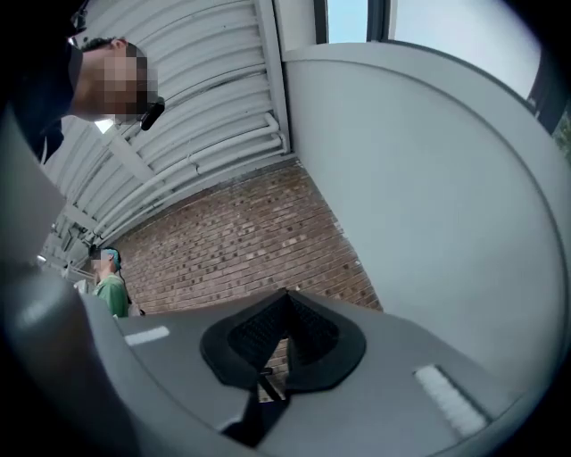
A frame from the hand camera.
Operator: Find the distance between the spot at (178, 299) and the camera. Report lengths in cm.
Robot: 88.4 cm
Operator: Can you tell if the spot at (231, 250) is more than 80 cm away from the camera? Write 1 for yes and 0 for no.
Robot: 1
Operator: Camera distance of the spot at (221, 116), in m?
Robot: 1.132 m
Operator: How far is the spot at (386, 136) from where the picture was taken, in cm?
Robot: 40.9 cm
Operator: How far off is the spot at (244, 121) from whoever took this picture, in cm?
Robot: 127.6 cm
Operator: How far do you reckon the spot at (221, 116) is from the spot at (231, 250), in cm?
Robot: 140.2 cm
